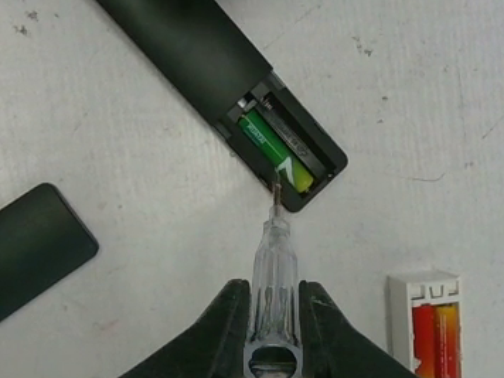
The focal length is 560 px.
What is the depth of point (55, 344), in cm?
24.2
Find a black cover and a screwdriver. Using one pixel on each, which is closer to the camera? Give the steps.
Black cover: at (33, 244), depth: about 23.1 cm
Screwdriver: at (272, 343), depth: about 11.8 cm
Comparison: 11.8 < 23.1
Closer to the camera: screwdriver
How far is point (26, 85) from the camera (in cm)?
23.2
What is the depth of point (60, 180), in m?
0.24
